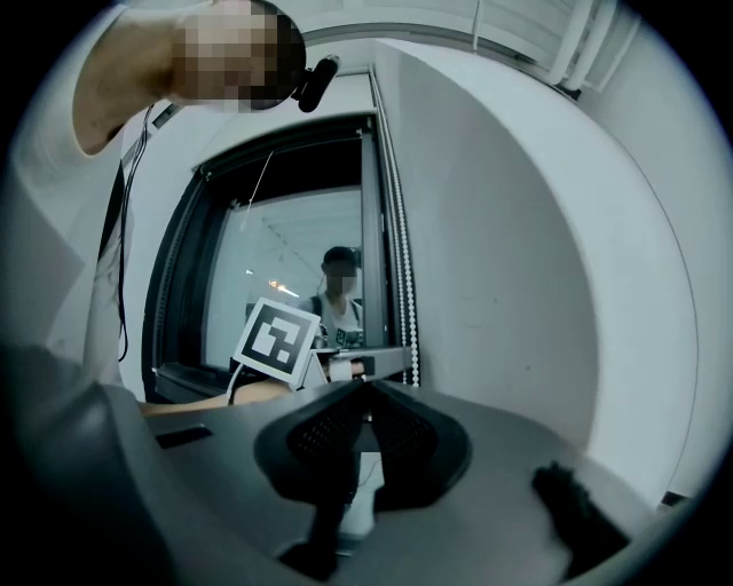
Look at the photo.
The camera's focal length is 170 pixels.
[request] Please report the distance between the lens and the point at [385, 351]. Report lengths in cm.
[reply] 18.3
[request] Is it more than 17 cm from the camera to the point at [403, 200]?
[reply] Yes
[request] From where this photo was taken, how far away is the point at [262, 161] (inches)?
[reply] 18.1
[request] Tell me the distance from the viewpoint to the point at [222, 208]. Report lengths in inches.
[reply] 21.7
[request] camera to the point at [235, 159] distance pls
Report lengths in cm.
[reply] 44.2
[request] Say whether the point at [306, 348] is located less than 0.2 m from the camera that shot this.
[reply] Yes
